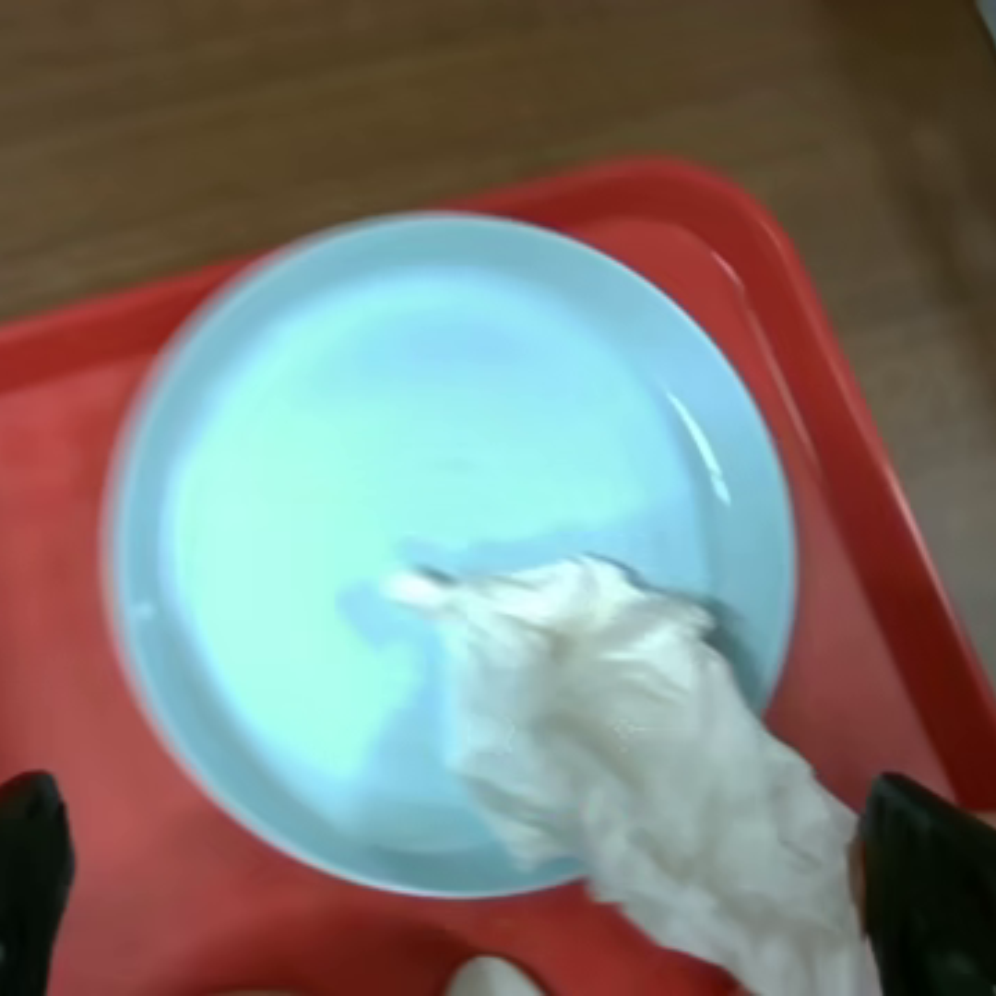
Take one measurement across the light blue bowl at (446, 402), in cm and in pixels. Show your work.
Actual span: about 18.5 cm
Edges: (193, 773), (686, 316)
Span in the image = sqrt((686 - 193)^2 + (773 - 316)^2) = 672 px
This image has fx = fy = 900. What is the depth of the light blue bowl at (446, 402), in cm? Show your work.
Depth = focal length * actual span / span in the image = 900 * 18.5 / 672 = 24.8 cm
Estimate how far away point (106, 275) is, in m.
0.264
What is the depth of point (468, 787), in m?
0.236
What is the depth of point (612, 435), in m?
0.272
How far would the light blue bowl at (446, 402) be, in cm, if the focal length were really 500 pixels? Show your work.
Depth = focal length * actual span / span in the image = 500 * 18.5 / 672 = 13.8 cm
